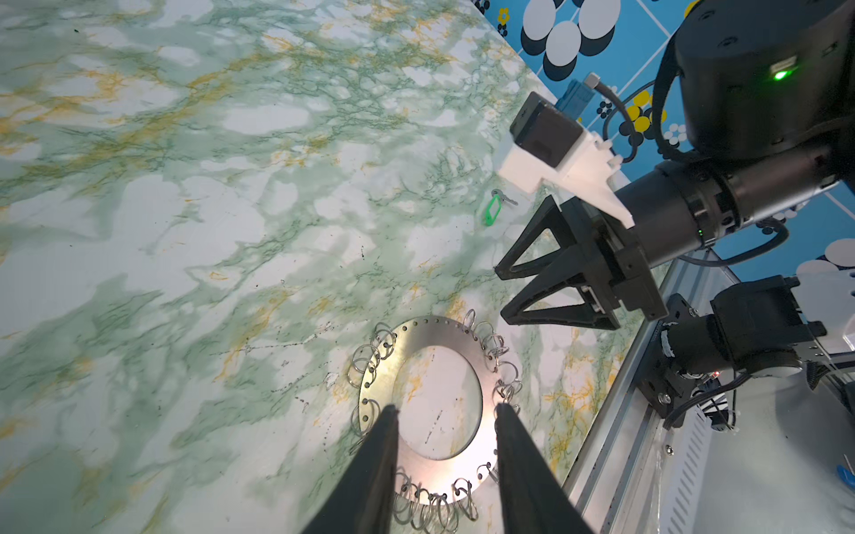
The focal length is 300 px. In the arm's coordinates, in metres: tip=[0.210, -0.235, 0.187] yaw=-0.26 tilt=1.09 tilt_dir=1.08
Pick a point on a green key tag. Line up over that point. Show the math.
Green key tag: pixel (497, 199)
Spot straight below the gripper: (351, 440)
Offset right in the picture ≈ 0.151 m
Offset up in the picture ≈ 0.269 m
Picture right, in the arm's axes = (cos(yaw), sin(yaw)) = (cos(-0.26), sin(-0.26)) = (0.966, -0.257)
Picture up, in the arm's axes = (-sin(yaw), cos(yaw)) = (0.257, 0.966)
Move = offset right × picture right + offset up × picture up = 0.151 × (0.966, -0.257) + 0.269 × (0.257, 0.966) = (0.215, 0.221) m
Target = tip + move = (0.210, -0.235) + (0.215, 0.221) = (0.425, -0.014) m
Distance to move = √(0.215² + 0.221²) = 0.308 m
Lined up before the move (within 0.02 m)? 0.308 ≥ 0.02, so no
